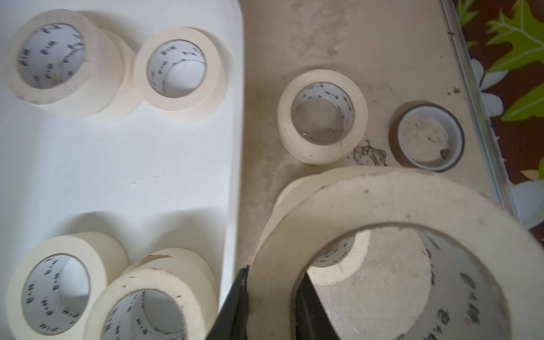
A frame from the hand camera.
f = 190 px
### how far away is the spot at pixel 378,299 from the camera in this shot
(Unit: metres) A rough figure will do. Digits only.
0.24

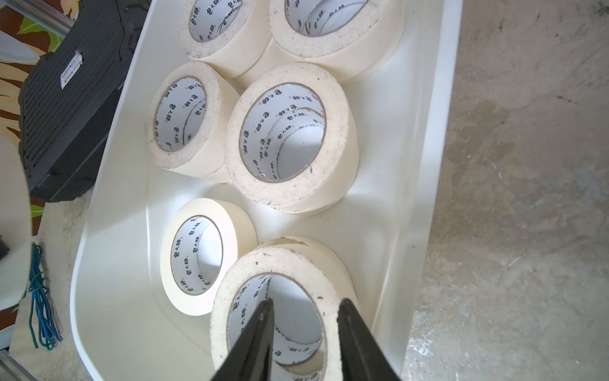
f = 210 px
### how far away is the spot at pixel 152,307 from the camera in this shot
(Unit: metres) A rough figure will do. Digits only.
0.27

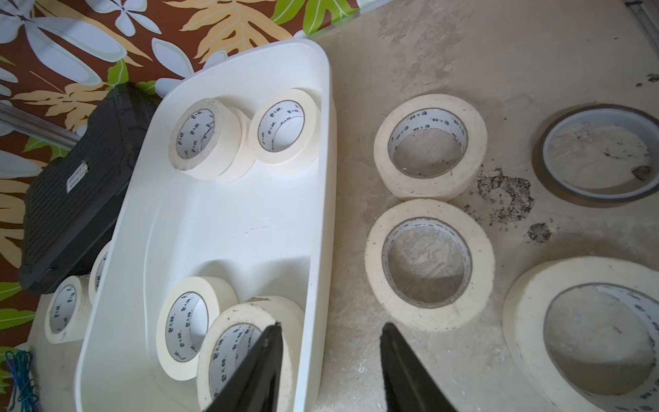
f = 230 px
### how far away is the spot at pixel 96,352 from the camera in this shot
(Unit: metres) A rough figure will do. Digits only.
0.30

